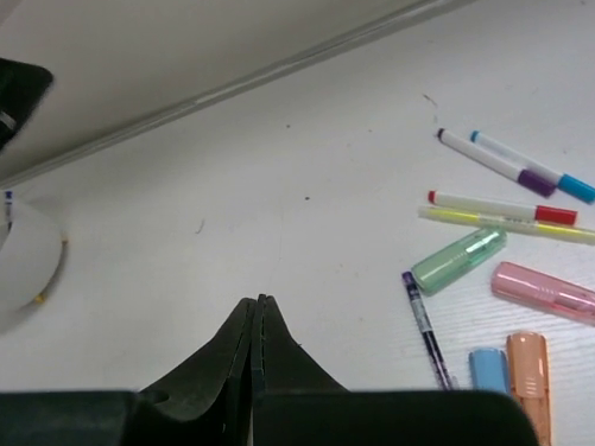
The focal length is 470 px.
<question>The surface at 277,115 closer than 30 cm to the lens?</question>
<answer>No.</answer>
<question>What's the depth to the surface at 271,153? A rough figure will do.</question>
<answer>I'd say 57 cm.</answer>
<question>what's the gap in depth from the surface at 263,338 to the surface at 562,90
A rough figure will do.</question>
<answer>by 36 cm</answer>
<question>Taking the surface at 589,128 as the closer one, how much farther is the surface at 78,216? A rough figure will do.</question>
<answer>It's 23 cm farther away.</answer>
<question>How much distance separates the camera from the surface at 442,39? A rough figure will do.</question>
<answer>It's 55 cm away.</answer>
